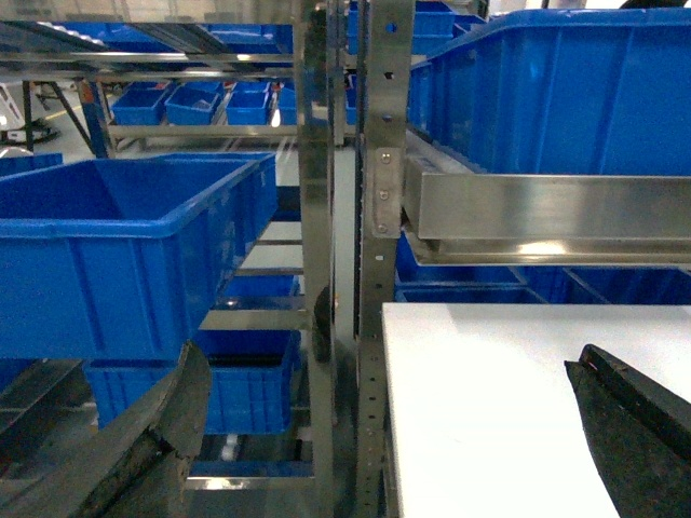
1. Say whether the large blue plastic bin near x=545, y=91 is less than 22 centimetres from the pincer tips. Answer yes or no.
no
